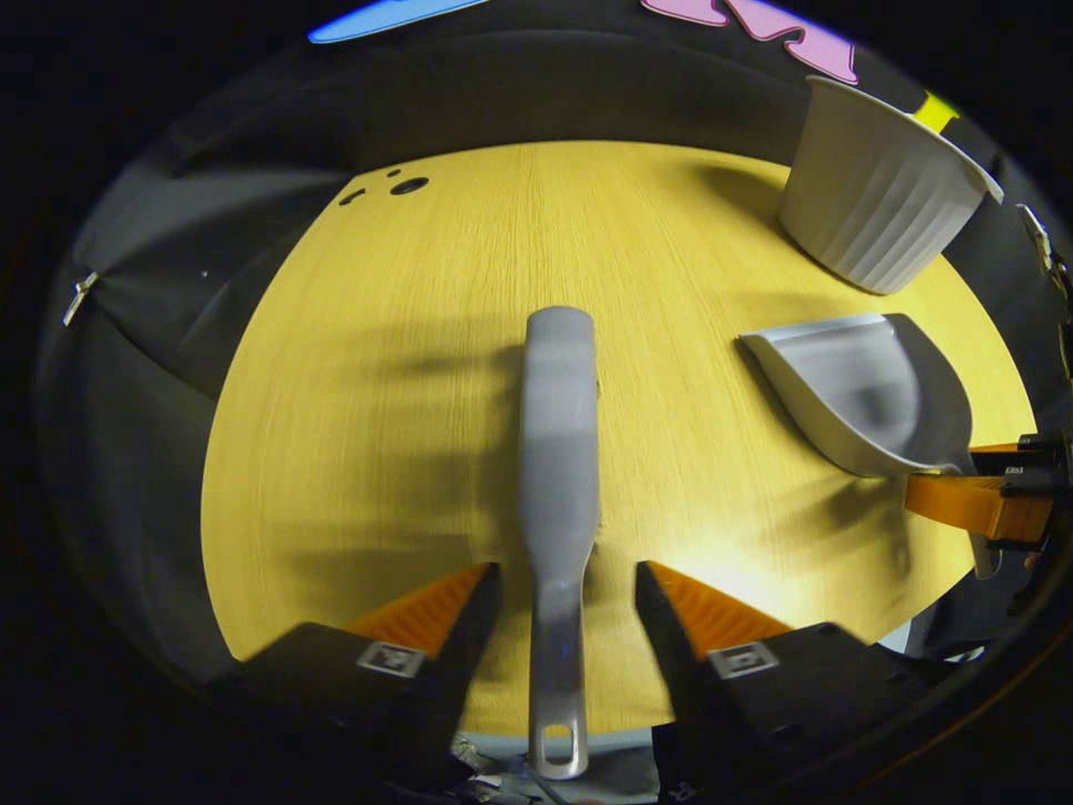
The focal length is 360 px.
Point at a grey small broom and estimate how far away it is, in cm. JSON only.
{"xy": [560, 448], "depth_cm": 14.5}
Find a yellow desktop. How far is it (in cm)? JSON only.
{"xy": [358, 448], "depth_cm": 20.3}
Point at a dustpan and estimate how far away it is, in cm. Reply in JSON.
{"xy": [860, 391], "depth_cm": 21.4}
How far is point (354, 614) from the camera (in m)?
0.16
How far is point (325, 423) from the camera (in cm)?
21.1
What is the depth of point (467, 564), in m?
0.17
